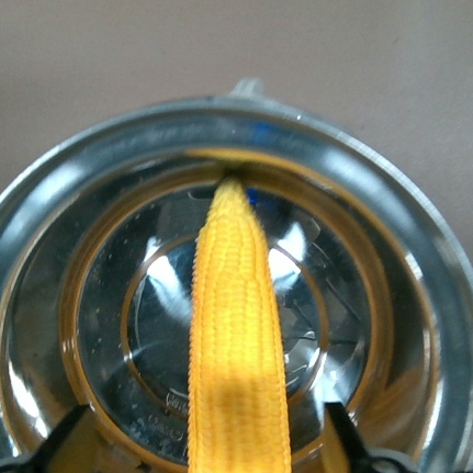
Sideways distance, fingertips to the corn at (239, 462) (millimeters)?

About 11 mm right.

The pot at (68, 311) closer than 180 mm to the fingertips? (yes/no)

Yes

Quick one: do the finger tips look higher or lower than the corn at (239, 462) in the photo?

In the photo, the finger tips appear higher than the corn at (239, 462).

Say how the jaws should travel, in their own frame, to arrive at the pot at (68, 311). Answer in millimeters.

It's 84 mm left, 22 mm up and 77 mm forward in the gripper's frame.

